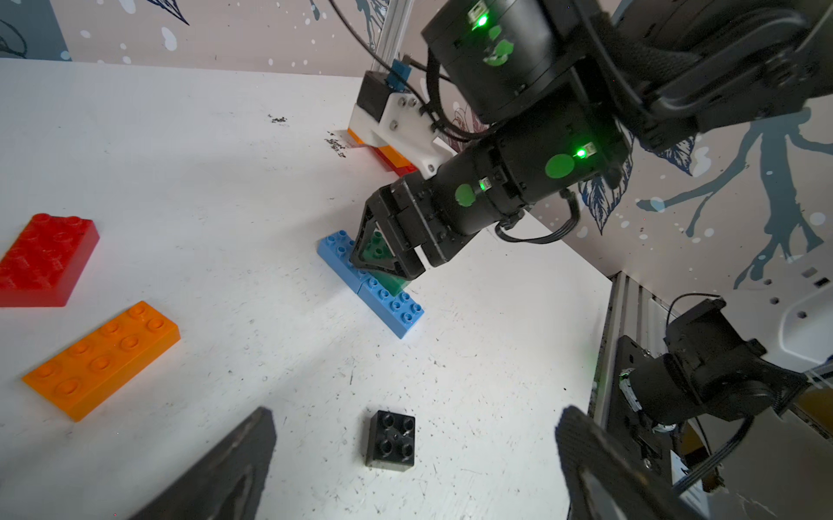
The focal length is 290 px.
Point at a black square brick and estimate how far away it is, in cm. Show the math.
Location: (391, 442)
Opposite edges: (368, 437), (415, 444)
Size in pixels = sqrt((415 - 368)**2 + (444 - 437)**2) = 48 px
True size ~ 3.4 cm
Depth = focal length * true size / size in pixels = 290 * 3.4 / 48 = 20.5 cm
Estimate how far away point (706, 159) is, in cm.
47.0
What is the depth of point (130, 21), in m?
0.40
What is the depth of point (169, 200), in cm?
28.9
